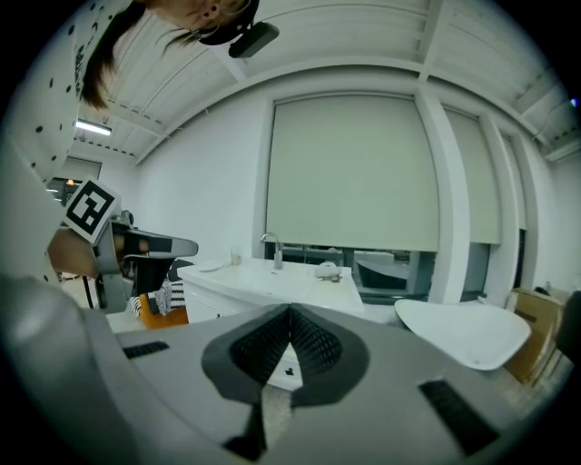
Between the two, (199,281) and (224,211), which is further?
(224,211)

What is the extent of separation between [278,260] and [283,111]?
155.2 cm

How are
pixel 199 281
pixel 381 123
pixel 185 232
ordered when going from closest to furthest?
pixel 199 281 < pixel 381 123 < pixel 185 232

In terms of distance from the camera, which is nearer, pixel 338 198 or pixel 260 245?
pixel 338 198

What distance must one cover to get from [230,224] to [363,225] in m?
1.133

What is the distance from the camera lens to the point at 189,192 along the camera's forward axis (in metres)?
1.366

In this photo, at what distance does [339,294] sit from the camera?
0.575 metres

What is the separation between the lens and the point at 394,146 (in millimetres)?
912

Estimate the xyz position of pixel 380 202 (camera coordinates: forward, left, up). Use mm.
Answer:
(970, -707, 251)

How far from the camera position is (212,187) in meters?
1.238

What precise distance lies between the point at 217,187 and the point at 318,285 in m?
1.255

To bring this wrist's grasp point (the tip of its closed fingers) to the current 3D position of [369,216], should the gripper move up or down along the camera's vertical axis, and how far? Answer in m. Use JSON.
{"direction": "up", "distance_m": 0.187}

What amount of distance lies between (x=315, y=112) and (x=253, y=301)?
1669 mm

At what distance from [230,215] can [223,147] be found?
2.495 ft

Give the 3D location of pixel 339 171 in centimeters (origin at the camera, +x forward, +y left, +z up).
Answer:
(106.2, -40.2, 52.5)

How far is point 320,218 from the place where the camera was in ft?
3.666

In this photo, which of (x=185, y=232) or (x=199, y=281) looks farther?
(x=185, y=232)

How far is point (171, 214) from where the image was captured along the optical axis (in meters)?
1.503

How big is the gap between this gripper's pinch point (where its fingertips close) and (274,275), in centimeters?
81.7

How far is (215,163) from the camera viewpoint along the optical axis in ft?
4.062

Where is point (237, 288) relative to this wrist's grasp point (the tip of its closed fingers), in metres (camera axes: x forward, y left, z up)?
(0.442, 0.231, -0.185)

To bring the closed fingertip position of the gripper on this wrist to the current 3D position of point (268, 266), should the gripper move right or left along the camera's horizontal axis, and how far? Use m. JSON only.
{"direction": "left", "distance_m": 0.172}

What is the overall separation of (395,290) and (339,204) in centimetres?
123.6

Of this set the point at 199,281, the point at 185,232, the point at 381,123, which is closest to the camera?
the point at 199,281

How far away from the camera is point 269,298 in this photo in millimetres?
503

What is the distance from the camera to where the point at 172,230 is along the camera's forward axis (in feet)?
4.852

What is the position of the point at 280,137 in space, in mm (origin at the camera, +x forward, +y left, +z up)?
(1216, 114, 969)
